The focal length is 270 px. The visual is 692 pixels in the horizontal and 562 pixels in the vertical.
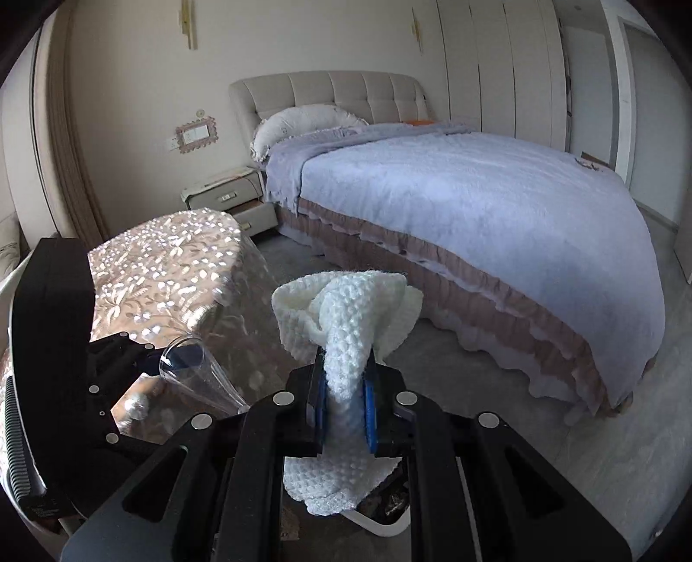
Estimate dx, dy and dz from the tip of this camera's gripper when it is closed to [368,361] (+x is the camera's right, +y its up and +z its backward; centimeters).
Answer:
(0.7, 0.7, 3.3)

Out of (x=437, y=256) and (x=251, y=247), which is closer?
(x=251, y=247)

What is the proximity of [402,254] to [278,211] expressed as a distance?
0.907m

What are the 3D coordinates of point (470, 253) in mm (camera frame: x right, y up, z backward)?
(305, 73, -600)

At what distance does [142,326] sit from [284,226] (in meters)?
1.329

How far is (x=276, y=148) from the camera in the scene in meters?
1.299

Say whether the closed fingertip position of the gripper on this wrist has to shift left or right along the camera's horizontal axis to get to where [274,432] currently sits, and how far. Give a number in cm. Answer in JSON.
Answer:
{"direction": "left", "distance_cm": 2.0}

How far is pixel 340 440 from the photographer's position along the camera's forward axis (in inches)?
3.38

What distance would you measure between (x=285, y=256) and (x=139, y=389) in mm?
1290

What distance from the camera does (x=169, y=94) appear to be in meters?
1.065

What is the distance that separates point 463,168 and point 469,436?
0.848 meters

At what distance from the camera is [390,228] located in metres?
0.813

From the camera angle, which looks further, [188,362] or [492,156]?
[492,156]

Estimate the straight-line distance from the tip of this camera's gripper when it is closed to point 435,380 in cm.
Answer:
68.8

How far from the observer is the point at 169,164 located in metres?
1.303

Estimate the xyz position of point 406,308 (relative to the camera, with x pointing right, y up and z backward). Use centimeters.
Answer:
(3.2, -1.3, -13.8)

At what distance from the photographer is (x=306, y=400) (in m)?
0.079

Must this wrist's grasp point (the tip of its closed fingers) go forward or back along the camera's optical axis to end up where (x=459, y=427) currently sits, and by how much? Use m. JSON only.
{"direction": "back", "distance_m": 0.062}

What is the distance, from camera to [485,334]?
68.0 cm

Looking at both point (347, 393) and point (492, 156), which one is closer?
point (347, 393)

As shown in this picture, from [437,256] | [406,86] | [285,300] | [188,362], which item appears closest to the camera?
[285,300]

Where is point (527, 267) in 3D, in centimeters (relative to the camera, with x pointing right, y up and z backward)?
(39.2, 3.5, -47.9)

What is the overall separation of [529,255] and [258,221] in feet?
4.360

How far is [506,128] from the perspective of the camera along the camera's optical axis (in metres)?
2.221

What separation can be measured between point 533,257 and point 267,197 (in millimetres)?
1347

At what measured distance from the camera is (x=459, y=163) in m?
0.794

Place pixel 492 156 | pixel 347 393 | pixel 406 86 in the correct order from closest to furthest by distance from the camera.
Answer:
pixel 347 393 → pixel 492 156 → pixel 406 86
